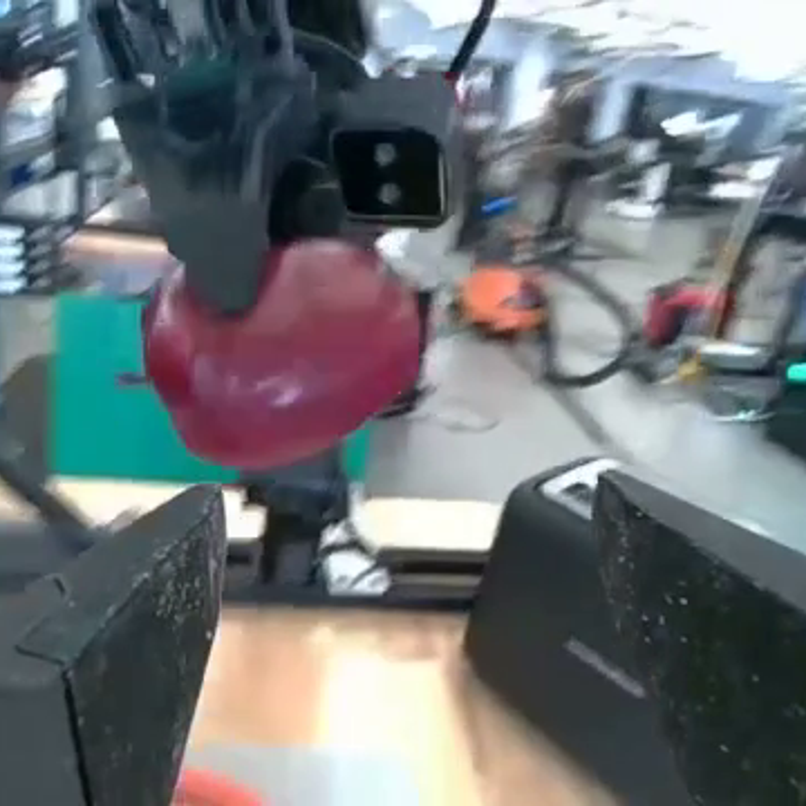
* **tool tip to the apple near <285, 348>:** 11.5 centimetres
